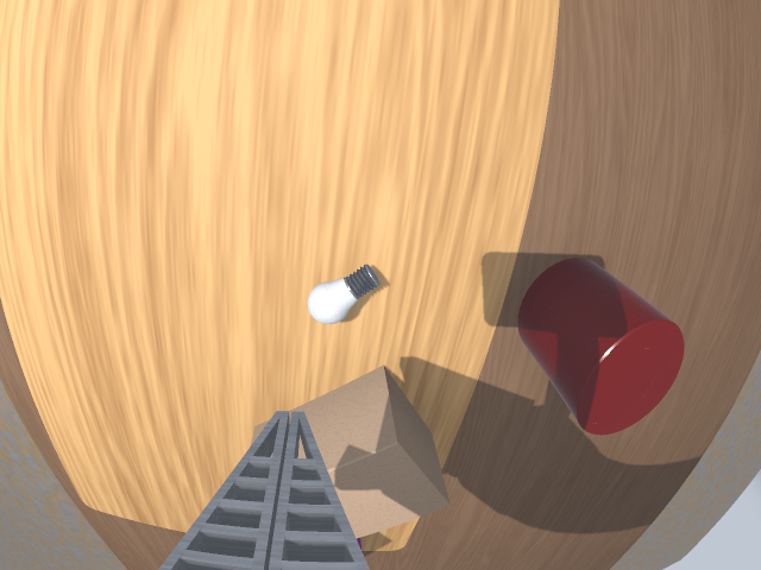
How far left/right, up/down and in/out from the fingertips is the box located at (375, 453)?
Right: 29 millimetres, down: 58 millimetres and forward: 38 millimetres
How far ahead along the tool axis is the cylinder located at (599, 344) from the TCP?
32 millimetres
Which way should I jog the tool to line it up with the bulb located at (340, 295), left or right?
Right
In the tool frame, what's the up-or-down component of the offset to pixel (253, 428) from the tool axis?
Down: 102 millimetres
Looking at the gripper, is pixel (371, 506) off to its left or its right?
Right
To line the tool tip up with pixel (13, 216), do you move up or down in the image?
Up
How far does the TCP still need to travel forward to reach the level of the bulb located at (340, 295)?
79 millimetres
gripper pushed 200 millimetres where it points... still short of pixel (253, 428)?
No
